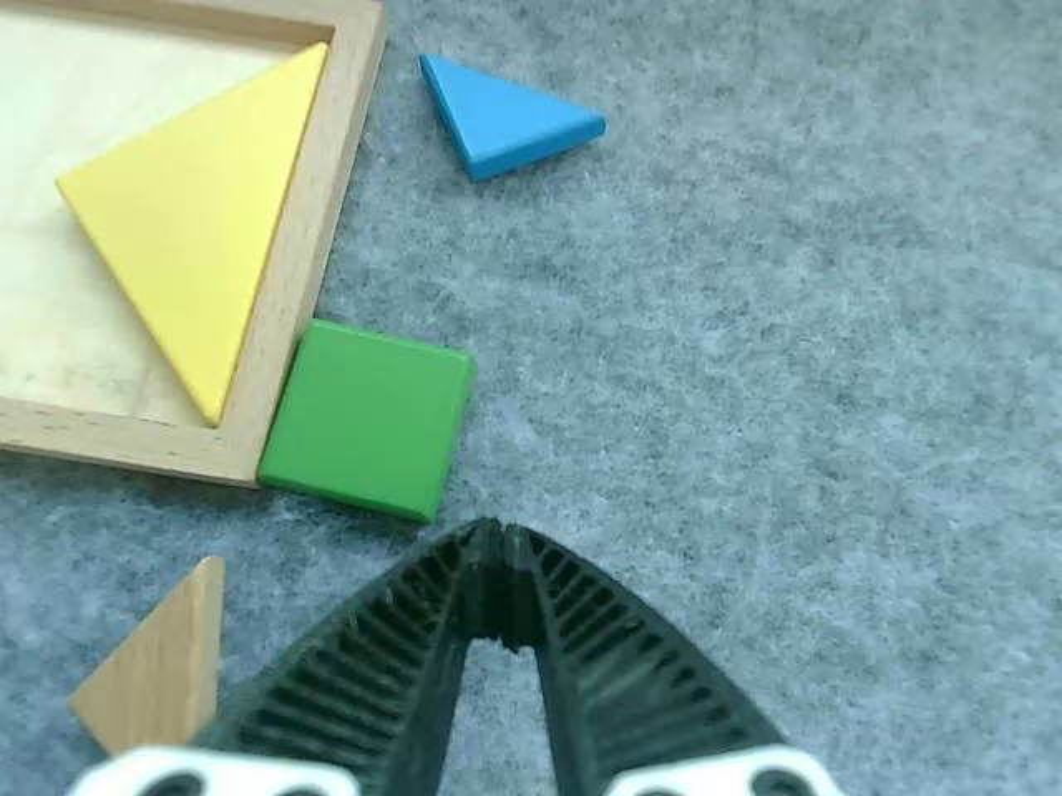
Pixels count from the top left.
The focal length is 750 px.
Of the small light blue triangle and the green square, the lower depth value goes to the green square.
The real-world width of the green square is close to 0.036 m.
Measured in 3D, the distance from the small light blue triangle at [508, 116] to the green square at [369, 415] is 0.078 m.
